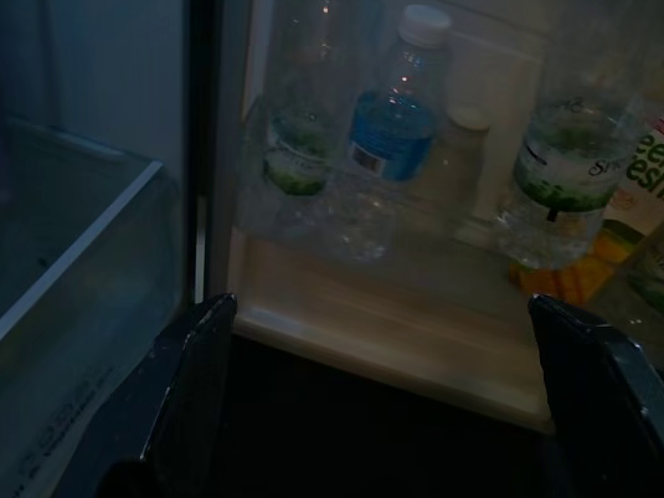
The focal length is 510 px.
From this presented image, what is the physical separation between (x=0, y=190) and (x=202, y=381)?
1.384 ft

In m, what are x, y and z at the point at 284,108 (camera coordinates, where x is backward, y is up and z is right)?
(-0.377, 0.103, -0.035)

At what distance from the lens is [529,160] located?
0.327 metres

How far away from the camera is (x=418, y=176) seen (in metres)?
0.382

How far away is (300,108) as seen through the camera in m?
0.371

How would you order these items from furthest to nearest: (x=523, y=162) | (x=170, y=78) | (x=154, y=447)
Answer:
1. (x=170, y=78)
2. (x=523, y=162)
3. (x=154, y=447)

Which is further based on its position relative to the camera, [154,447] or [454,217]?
[454,217]

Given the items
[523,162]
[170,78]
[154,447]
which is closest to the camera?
[154,447]

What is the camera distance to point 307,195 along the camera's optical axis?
39.6cm

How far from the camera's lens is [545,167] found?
0.314 m

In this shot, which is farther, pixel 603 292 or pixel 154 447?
pixel 603 292

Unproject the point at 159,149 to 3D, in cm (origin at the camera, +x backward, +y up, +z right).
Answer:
(-50.8, 9.8, -17.0)

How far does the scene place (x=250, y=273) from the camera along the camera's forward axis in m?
0.602

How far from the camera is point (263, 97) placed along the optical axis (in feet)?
1.273

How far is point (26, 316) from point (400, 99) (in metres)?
0.301

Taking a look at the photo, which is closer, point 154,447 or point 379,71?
point 154,447

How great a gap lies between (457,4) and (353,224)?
0.179 meters

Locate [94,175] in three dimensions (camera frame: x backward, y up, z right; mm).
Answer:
(-520, 74, -239)

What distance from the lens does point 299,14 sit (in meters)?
0.326

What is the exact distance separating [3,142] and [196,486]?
42.6 centimetres

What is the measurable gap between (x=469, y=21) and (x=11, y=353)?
1.328ft

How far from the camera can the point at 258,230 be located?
0.427 metres

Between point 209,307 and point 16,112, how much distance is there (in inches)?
20.14
